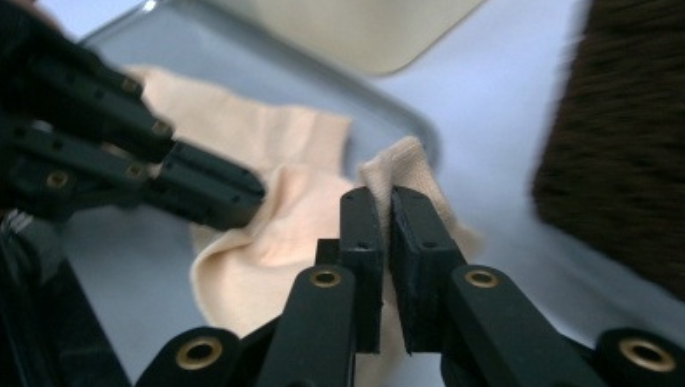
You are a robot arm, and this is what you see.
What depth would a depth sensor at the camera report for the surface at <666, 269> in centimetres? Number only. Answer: 12.1
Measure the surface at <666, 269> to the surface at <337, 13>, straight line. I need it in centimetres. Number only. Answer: 18.0
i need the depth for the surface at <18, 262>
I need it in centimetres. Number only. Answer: 18.8
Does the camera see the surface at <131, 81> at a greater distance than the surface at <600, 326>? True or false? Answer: True.
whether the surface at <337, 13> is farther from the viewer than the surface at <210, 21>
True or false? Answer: False.
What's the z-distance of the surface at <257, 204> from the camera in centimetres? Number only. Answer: 15.1
